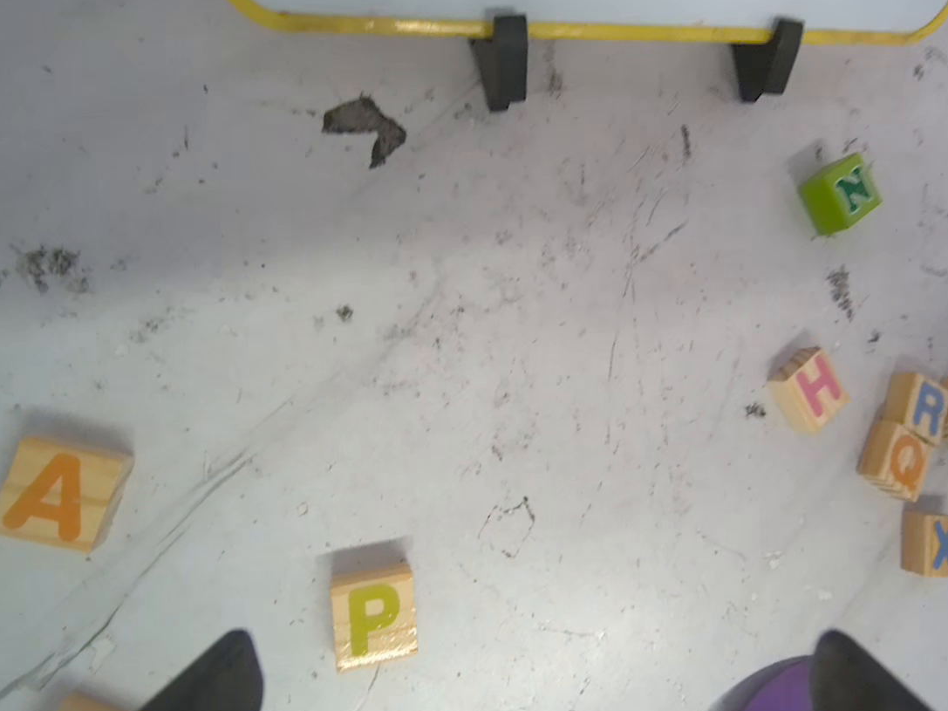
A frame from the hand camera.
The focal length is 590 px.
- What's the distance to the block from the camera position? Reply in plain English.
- From the lens, the block is about 192 mm away.
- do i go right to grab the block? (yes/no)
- no
